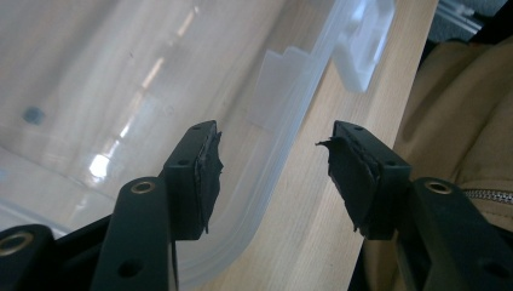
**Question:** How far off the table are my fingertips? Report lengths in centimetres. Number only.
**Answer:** 8.1

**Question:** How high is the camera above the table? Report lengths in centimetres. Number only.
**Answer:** 19.2

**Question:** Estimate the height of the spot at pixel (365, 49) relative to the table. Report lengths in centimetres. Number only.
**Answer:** 5.3

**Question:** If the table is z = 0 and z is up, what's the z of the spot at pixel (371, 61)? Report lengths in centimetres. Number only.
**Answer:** 5.5

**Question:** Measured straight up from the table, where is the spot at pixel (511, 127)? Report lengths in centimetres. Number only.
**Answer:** 3.6

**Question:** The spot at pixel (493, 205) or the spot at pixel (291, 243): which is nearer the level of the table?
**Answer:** spot at pixel (291, 243)

